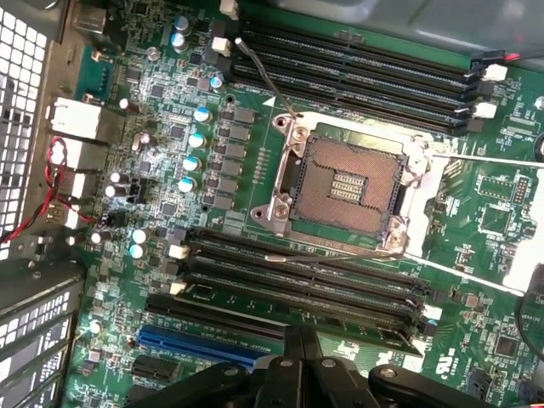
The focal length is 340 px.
| the point at 209,296 camera distance | 18.6 centimeters |
| direct distance the processor socket at 348,183–the point at 247,305 | 9.2 centimeters |
| nearer of the point at 247,305 and the point at 289,374 | the point at 289,374 |
